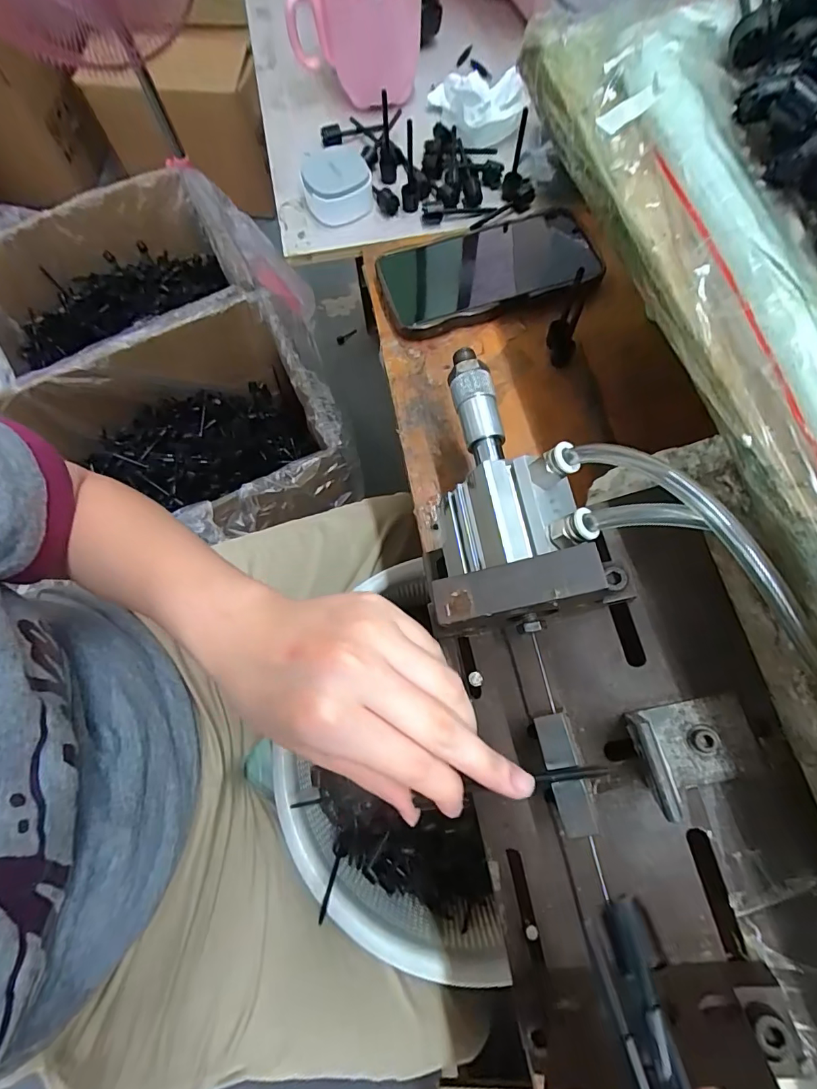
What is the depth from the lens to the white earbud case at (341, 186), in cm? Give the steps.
Edge pixels: (336, 146), (336, 227)
True span across the view ≈ 6.8 cm
Span in the image = 227 − 146 = 81 px
Focal length ≈ 470 px
Depth = focal length × true span / span in the image = 470 × 6.8 / 81 = 39.5 cm
